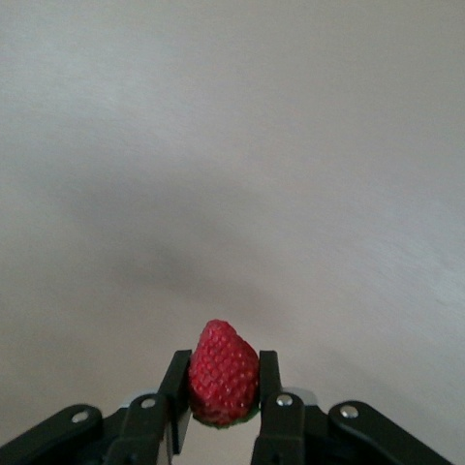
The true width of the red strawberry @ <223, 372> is 2.6 centimeters.
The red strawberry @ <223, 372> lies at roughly 13.5 centimeters from the camera.
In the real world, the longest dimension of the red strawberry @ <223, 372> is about 3.8 centimeters.
